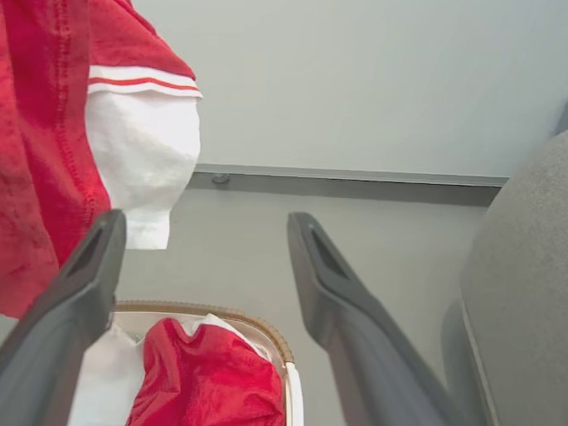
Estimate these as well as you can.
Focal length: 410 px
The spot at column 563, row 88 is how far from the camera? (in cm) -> ~63.3 centimetres
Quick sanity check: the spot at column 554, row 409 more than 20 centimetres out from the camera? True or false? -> true
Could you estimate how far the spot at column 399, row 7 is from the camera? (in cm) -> ~57.1 centimetres
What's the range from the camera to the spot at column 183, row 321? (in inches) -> ~17.7 inches
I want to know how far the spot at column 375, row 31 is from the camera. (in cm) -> ~59.3 centimetres
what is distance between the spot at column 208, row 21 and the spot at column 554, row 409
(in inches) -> ~22.8 inches
